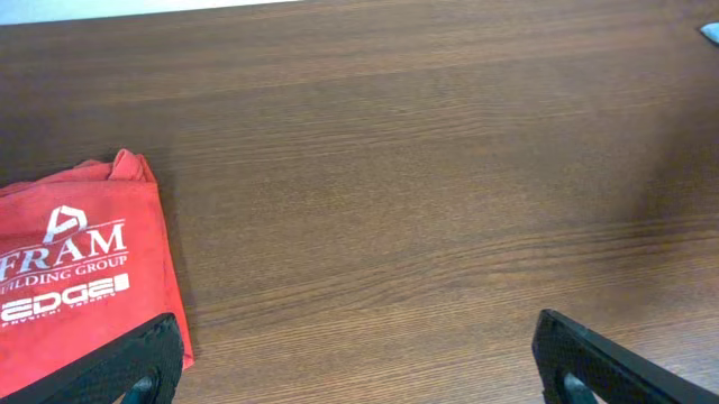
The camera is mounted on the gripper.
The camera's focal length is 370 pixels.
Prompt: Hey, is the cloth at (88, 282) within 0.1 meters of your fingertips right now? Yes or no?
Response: No.

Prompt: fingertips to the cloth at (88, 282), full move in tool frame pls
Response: Left 0.233 meters, down 0.125 meters, forward 0.176 meters.

